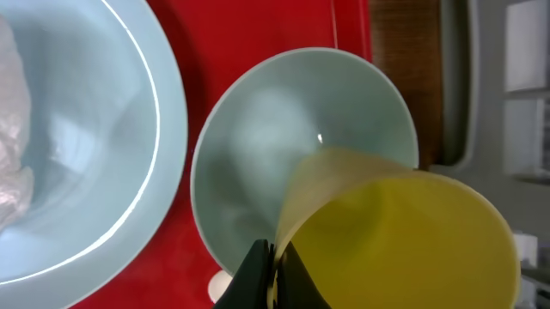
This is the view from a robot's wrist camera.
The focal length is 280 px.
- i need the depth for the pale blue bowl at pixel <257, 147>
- Roughly 15.5 cm
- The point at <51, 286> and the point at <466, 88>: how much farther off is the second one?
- Roughly 5.2 cm
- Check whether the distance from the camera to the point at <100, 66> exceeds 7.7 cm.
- Yes
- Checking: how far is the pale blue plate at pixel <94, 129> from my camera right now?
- Roughly 13.5 cm
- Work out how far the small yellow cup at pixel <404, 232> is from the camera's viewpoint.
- Roughly 12.6 cm
